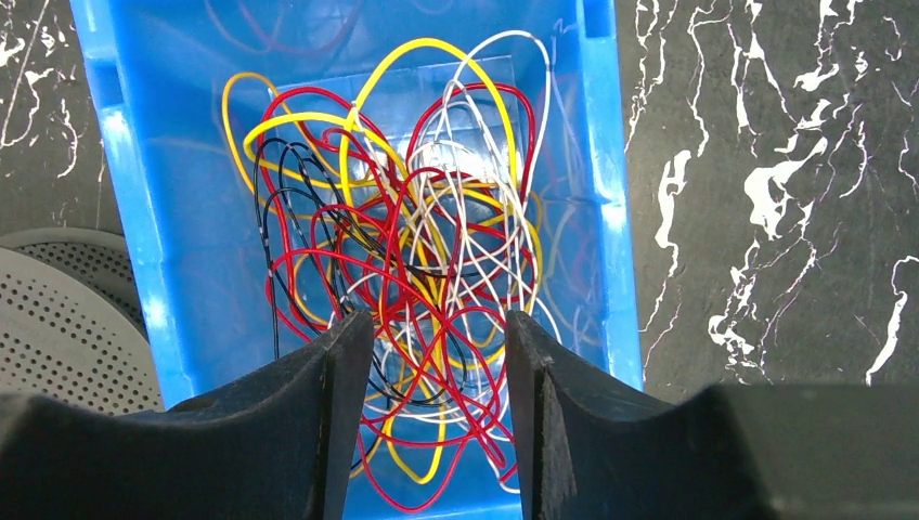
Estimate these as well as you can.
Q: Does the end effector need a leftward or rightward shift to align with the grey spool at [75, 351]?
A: Left
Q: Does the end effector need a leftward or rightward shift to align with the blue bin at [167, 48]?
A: Left
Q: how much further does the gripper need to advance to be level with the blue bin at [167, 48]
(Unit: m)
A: 0.068 metres
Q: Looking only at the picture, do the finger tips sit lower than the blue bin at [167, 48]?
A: Yes
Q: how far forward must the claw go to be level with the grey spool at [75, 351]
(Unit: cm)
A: 1.4 centimetres
